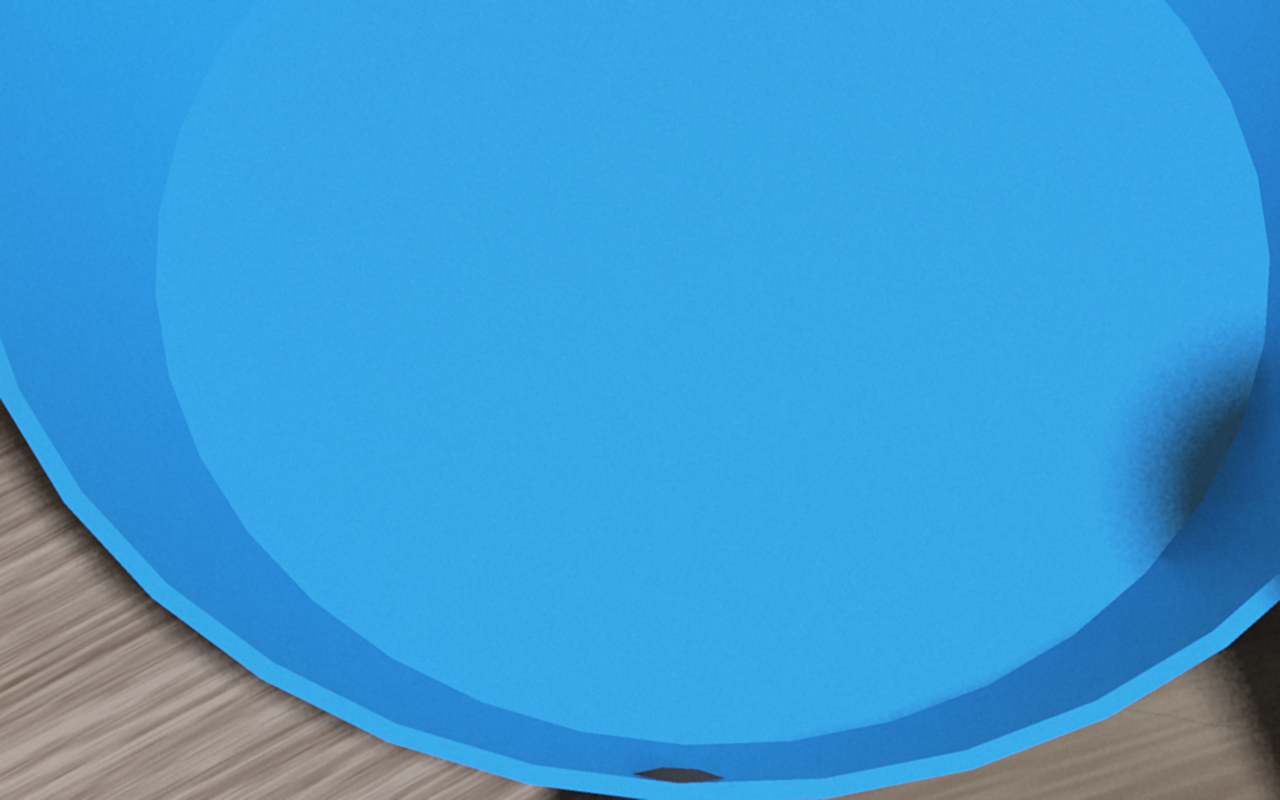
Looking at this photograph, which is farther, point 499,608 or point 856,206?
point 856,206

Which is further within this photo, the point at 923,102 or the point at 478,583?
the point at 923,102

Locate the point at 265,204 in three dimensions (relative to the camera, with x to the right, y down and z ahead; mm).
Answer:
(-63, -33, 570)

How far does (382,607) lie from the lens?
532 millimetres

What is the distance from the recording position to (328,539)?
53.8 centimetres

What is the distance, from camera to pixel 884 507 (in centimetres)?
54.0

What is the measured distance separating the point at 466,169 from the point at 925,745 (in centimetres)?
14.2

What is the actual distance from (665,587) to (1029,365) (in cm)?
7.2

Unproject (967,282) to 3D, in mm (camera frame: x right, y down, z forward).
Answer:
(54, -19, 561)

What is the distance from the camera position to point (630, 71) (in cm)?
58.2

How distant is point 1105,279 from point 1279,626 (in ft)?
0.22

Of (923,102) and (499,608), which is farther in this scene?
(923,102)

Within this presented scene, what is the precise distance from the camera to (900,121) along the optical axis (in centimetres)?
57.7

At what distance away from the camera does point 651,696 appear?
52.4 centimetres

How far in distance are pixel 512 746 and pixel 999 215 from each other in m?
0.14

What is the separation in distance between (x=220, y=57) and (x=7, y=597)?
10.5 cm

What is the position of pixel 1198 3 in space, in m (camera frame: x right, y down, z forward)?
(0.096, -0.068, 0.584)

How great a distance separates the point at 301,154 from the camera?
57.5 cm

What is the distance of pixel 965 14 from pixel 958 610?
115 millimetres

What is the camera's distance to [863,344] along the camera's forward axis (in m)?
0.56

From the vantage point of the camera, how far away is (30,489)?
0.55 m
